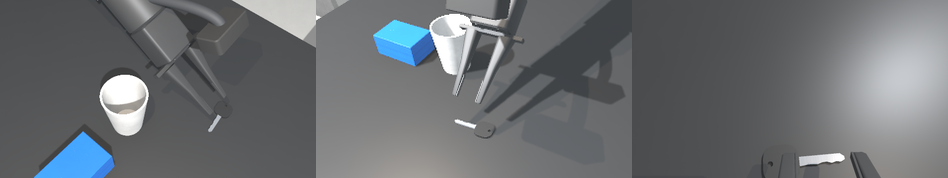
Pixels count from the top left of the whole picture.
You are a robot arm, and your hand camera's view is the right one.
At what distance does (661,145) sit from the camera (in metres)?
0.171

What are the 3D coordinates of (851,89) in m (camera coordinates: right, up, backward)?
(0.054, 0.000, -0.188)

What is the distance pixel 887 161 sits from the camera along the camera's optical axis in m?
0.161

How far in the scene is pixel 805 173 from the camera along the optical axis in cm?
15.9

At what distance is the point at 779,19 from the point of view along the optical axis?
0.227 m

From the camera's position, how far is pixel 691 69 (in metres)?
0.202

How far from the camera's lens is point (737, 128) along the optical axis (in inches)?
6.91

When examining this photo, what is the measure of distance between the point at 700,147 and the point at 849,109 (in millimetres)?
124

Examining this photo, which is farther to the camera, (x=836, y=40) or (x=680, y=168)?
(x=836, y=40)

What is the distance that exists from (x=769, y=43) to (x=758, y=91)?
0.053m

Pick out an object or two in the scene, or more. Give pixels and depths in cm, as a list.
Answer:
- key (779,149): 16.4 cm

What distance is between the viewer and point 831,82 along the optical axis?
192 millimetres

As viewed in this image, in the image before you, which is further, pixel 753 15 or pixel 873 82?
pixel 753 15

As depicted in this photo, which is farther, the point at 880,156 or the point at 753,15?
the point at 753,15

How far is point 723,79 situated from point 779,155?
86 millimetres

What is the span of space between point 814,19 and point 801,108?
101 mm

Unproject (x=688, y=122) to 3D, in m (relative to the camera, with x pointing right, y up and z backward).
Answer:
(-0.084, -0.028, -0.178)

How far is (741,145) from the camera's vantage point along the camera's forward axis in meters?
0.169
